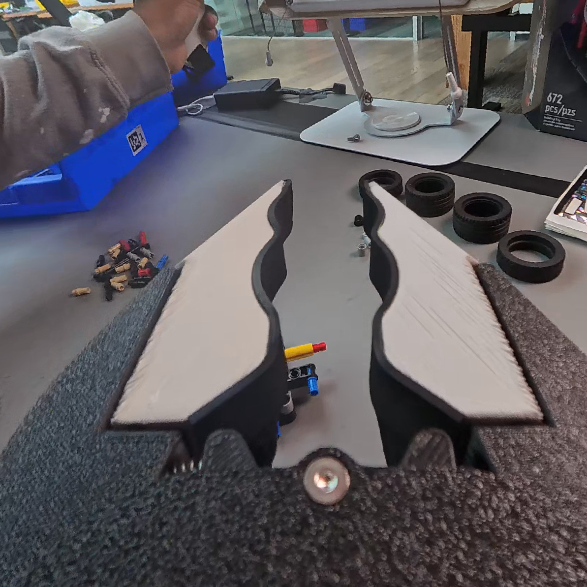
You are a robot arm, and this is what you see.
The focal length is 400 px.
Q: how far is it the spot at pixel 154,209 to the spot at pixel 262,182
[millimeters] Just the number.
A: 120
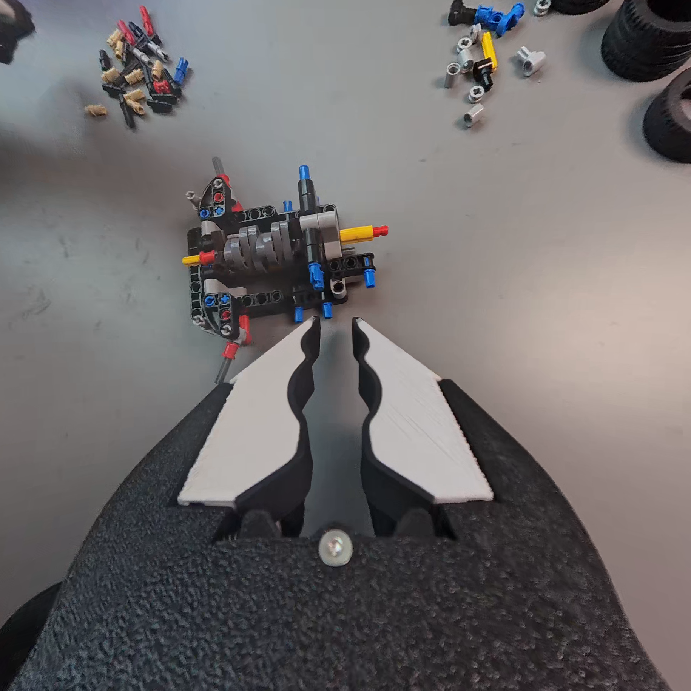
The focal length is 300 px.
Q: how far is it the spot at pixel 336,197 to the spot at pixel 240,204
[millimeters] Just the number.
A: 60
